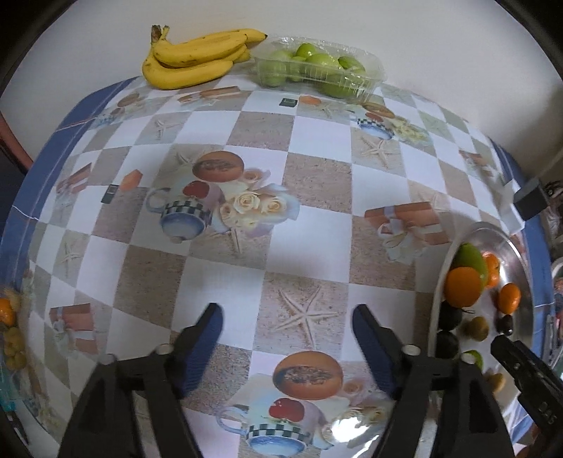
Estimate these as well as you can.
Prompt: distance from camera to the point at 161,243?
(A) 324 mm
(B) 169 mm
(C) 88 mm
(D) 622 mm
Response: B

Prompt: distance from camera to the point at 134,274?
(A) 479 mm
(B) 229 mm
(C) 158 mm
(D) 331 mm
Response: C

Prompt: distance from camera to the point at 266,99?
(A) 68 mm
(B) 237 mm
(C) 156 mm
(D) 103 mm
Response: B

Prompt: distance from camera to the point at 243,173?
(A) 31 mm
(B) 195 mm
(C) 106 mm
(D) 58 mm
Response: B

